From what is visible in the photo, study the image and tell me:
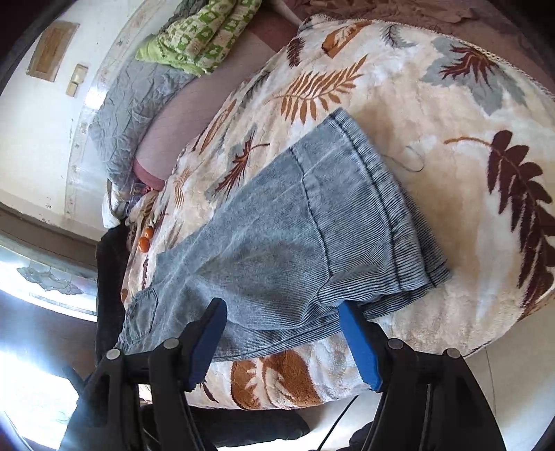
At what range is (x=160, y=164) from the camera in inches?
26.35

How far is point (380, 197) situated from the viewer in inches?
4.86

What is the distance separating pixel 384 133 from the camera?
14.7cm

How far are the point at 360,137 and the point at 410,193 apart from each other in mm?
56

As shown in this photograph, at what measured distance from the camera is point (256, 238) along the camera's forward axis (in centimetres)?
19.8

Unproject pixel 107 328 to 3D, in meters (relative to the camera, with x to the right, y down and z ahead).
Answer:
(-0.676, 0.326, 0.571)

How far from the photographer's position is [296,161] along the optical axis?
186mm

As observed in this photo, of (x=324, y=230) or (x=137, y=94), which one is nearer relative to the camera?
(x=324, y=230)

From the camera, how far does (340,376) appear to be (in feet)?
0.433

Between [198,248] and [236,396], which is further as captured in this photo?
[198,248]

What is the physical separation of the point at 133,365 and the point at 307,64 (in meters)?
0.429

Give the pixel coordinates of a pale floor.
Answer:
(502, 398)

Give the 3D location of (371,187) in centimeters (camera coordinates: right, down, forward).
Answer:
(6.0, -3.8, 13.0)

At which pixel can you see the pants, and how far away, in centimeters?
(295,224), 17.1 centimeters

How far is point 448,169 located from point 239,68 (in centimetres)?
63.3

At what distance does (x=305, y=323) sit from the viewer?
148 millimetres

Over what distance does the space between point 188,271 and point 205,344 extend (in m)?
0.223

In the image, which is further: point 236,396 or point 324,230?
point 236,396

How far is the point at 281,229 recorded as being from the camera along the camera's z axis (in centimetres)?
18.1
